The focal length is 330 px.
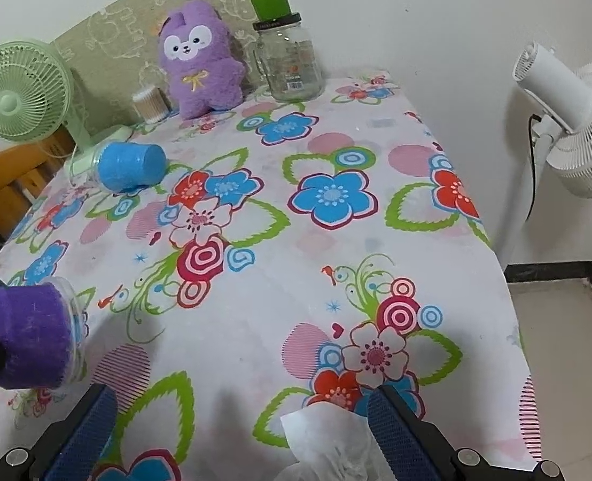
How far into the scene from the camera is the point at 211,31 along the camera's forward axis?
468 millimetres

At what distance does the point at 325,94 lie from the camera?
1.605 ft

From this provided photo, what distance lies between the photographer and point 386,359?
7.05 inches

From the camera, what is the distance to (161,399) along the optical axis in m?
0.183

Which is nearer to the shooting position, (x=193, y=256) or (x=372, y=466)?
(x=372, y=466)

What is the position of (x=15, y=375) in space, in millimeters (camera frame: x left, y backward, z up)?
(141, -110, -63)

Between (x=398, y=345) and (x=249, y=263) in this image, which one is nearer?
(x=398, y=345)

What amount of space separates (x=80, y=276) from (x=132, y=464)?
22.4 cm

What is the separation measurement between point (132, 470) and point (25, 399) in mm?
150

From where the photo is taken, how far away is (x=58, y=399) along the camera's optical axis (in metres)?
0.191

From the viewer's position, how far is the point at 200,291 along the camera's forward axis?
0.245m

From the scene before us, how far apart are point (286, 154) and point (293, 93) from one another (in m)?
0.167

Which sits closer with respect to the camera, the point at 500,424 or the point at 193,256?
the point at 500,424

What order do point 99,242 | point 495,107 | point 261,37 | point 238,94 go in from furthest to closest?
point 495,107 > point 238,94 > point 261,37 > point 99,242

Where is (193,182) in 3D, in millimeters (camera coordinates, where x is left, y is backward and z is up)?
(117, -368, 70)

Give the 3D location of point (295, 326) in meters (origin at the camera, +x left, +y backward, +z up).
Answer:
(0.000, -0.207, -0.055)

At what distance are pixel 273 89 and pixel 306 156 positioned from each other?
7.95 inches

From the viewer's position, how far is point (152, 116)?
59.9 cm

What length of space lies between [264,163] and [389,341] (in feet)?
0.806

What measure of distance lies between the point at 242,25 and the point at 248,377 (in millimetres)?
594

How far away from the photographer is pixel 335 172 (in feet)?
1.060

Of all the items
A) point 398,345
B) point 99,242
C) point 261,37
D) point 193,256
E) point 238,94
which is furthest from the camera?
point 238,94

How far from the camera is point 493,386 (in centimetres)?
15.2
